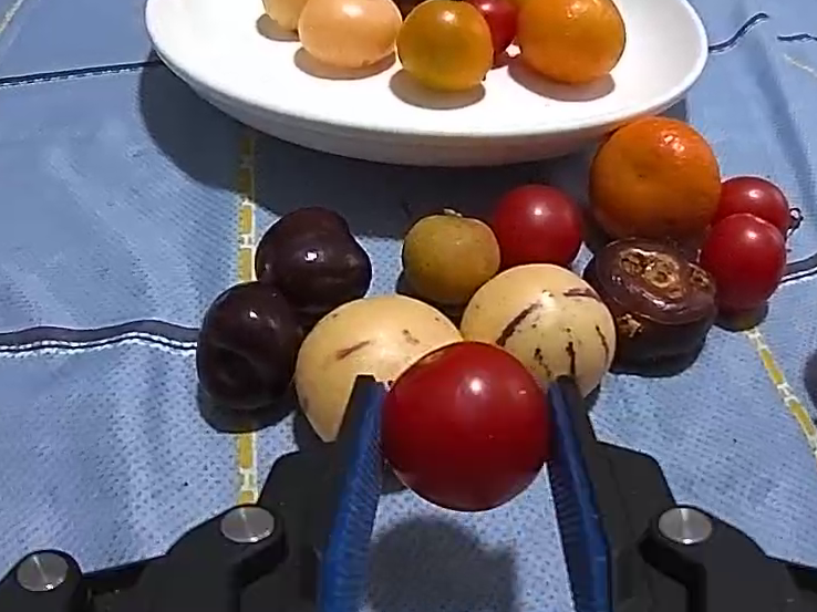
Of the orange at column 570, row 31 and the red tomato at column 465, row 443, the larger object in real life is the orange.
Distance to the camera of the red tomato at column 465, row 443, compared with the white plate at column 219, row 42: closer.
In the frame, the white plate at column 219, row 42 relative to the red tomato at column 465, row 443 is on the left.
